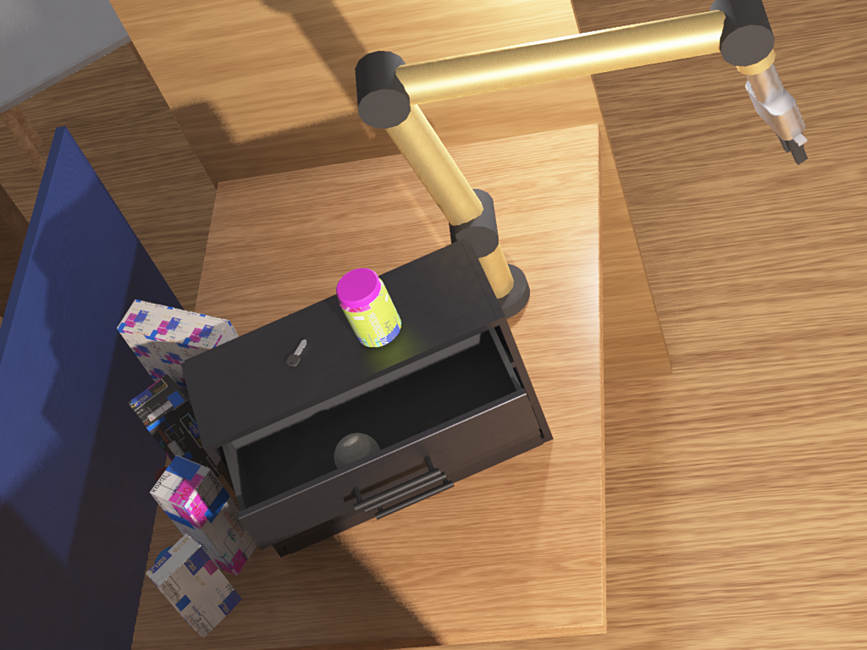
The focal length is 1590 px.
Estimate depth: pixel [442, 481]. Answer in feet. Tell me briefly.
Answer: The distance from the camera to pixel [442, 481] is 8.1 feet.
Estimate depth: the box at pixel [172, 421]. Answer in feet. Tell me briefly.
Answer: The distance from the camera to the box at pixel [172, 421] is 8.2 feet.
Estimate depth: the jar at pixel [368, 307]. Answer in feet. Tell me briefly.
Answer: The distance from the camera to the jar at pixel [368, 307] is 7.3 feet.
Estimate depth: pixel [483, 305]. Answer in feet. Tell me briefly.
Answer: The distance from the camera to pixel [483, 305] is 7.5 feet.
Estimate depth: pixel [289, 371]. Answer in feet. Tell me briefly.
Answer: The distance from the camera to pixel [289, 371] is 7.6 feet.
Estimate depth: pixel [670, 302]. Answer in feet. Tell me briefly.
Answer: The distance from the camera to pixel [670, 302] is 11.8 feet.
